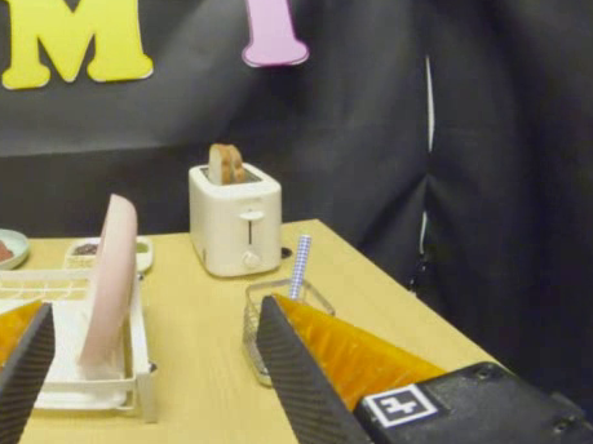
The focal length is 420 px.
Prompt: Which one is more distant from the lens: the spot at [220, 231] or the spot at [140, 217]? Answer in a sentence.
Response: The spot at [140, 217] lies farther out.

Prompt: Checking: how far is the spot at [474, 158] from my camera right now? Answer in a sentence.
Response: The camera is 95.5 cm from the spot at [474, 158].

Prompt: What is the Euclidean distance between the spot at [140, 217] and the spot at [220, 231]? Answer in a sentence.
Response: My estimate is 35.1 cm.

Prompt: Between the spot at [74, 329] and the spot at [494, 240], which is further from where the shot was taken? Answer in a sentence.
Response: The spot at [494, 240] is more distant.

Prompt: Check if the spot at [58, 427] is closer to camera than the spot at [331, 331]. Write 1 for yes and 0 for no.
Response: 0

